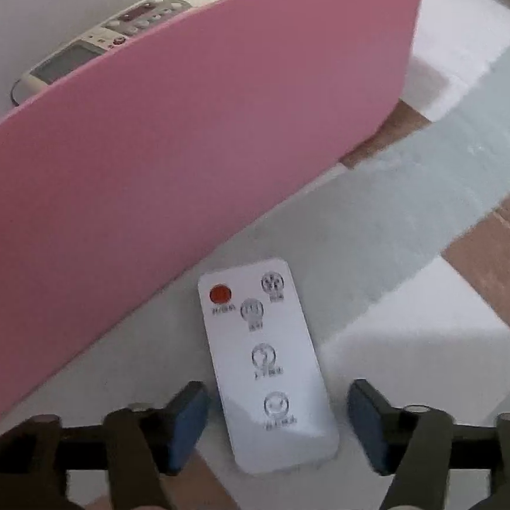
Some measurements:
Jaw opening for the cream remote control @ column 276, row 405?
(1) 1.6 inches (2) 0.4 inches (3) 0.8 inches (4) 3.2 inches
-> 1
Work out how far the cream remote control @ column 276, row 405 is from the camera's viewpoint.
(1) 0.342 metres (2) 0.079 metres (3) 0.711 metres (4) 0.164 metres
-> 4
